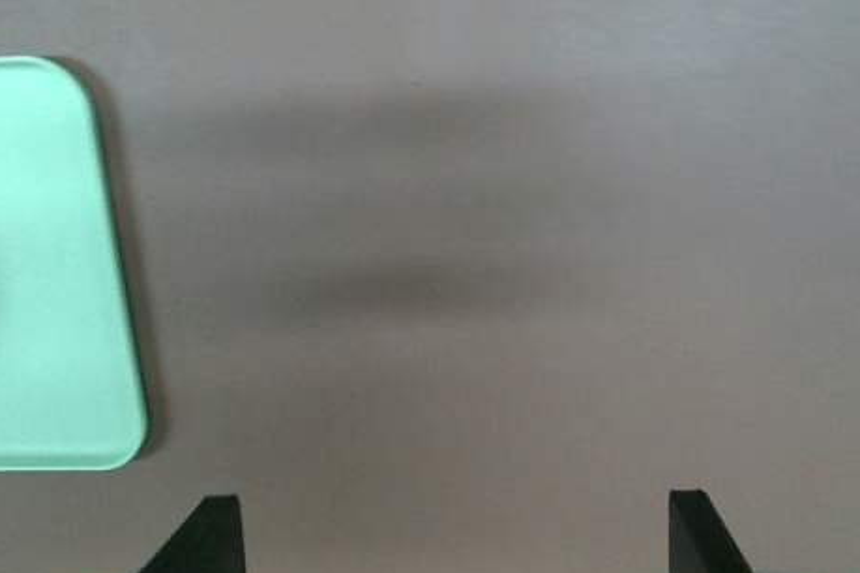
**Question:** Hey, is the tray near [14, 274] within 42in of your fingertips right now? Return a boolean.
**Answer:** True

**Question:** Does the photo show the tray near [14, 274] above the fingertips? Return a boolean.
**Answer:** True

